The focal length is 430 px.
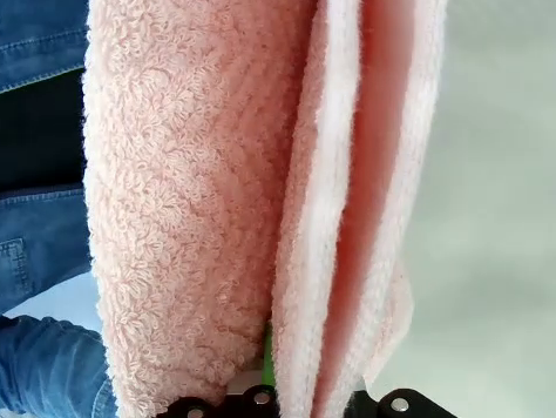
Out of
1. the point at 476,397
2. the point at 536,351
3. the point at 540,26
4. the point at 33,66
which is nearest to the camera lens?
the point at 33,66

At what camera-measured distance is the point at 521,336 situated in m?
0.489

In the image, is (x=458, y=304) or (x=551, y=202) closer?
(x=551, y=202)

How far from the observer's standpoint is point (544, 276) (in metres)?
0.462

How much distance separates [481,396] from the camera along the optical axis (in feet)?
1.734

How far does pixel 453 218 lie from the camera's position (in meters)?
0.503

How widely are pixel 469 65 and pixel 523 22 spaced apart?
0.089 meters

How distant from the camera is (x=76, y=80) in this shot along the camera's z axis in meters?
0.409

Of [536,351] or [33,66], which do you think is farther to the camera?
[536,351]

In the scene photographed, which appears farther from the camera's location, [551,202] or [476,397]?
[476,397]

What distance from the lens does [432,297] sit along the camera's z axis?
1.755 ft

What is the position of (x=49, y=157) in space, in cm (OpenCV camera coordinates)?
(-24.2, -5.6, 40.6)

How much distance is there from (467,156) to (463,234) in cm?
9.8

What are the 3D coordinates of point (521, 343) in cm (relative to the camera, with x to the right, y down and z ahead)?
(32.9, 17.9, 49.0)

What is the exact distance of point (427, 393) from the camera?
56.5 cm

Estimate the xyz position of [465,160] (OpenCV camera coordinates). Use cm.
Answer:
(22.7, -6.1, 48.2)

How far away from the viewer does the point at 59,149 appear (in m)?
0.411

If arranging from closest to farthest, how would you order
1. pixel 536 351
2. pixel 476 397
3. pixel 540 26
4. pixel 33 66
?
1. pixel 33 66
2. pixel 540 26
3. pixel 536 351
4. pixel 476 397

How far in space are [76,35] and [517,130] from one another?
20.22 inches

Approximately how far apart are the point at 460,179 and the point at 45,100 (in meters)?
0.482

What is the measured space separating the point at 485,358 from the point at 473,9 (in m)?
0.459

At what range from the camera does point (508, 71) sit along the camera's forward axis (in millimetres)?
436

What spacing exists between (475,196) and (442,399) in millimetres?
307
